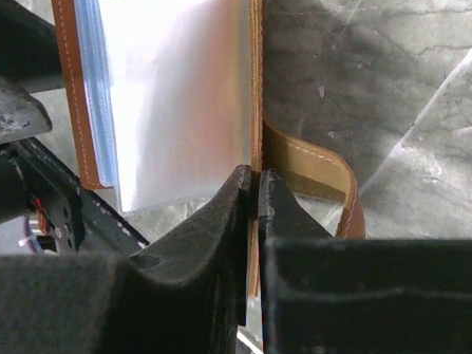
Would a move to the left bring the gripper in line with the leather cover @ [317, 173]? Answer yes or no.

no

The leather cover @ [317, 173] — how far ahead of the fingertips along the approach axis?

~0.014 meters

